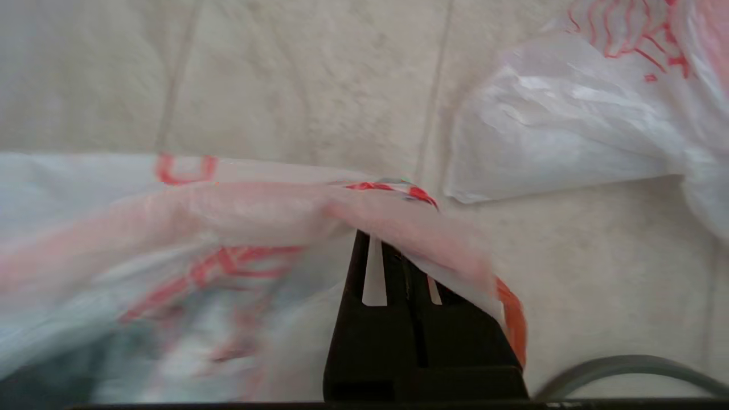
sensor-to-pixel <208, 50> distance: 436 mm
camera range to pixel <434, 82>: 407 mm
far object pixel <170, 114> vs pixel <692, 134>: Pixel <170, 114>
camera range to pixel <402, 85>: 410 mm
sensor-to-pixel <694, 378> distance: 338 mm
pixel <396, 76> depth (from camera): 412 mm
